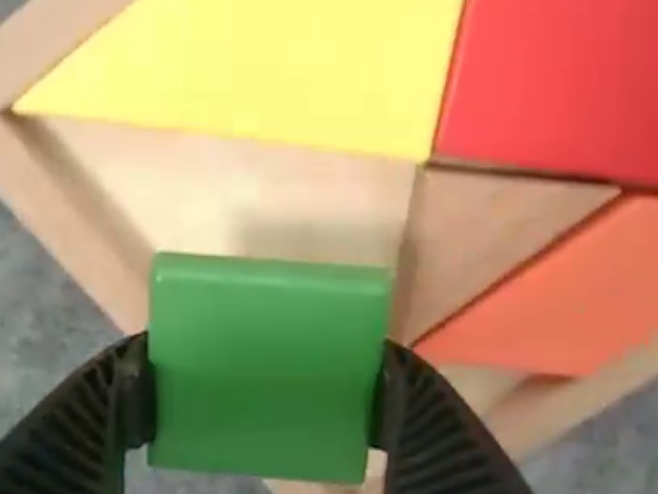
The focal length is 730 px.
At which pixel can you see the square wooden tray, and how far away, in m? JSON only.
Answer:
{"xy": [32, 206], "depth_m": 0.118}

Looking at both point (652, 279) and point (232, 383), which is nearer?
point (232, 383)

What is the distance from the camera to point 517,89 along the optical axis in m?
0.123

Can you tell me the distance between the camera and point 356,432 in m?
0.118

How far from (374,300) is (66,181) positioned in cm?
5.5

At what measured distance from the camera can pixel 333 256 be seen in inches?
5.38

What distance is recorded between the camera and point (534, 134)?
0.415 feet

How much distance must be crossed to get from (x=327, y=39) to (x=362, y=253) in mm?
41

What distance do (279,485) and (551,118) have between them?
87mm

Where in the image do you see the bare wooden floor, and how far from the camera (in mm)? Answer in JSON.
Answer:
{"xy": [227, 197], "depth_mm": 131}

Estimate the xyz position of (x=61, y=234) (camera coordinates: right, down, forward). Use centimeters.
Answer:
(-4.6, -0.2, 12.1)

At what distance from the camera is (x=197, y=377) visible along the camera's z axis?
11.4cm

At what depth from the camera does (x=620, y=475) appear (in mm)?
168

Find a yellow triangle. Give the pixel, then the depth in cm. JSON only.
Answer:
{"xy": [290, 18], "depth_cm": 11.4}

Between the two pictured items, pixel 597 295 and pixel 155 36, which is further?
pixel 597 295

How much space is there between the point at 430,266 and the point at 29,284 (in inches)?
2.98

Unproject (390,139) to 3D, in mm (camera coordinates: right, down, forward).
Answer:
(10, -18, 123)

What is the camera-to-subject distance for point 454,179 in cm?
13.2

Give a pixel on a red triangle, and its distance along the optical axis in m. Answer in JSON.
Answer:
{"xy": [597, 34], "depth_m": 0.122}

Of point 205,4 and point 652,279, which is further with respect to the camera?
point 652,279

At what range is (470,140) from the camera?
0.125 meters
